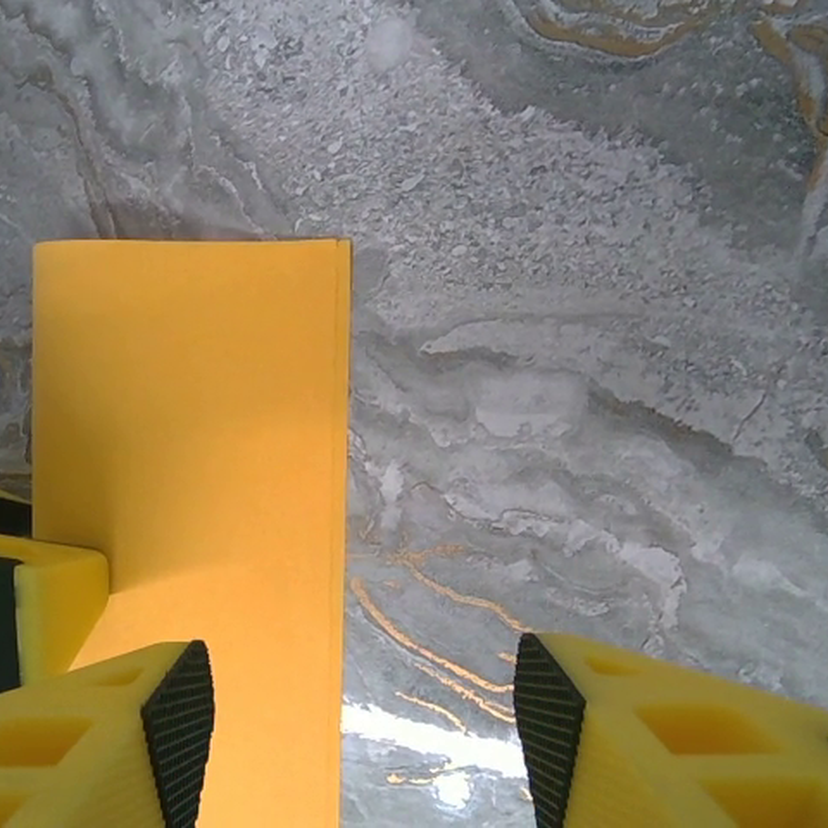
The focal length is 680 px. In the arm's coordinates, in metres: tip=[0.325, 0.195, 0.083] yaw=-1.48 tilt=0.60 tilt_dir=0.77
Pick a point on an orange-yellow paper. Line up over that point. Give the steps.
Orange-yellow paper: at (190, 361)
Spot straight below the gripper: (481, 568)
Error right in the image ≈ -0.076 m
Error up in the image ≈ 0.052 m
Image right, in the arm's axes = (cos(yaw), sin(yaw)) = (cos(-1.48), sin(-1.48)) = (0.091, -0.996)
Image up, in the arm's axes = (-sin(yaw), cos(yaw)) = (0.996, 0.091)
Move = error right × image right + error up × image up = -0.076 × (0.091, -0.996) + 0.052 × (0.996, 0.091) = (0.045, 0.080) m
New position = tip + move = (0.325, 0.195) + (0.045, 0.080) = (0.370, 0.275) m
Distance to move = √(0.045² + 0.080²) = 0.092 m
Lined up already (within 0.02 m)? 0.092 ≥ 0.02, so no
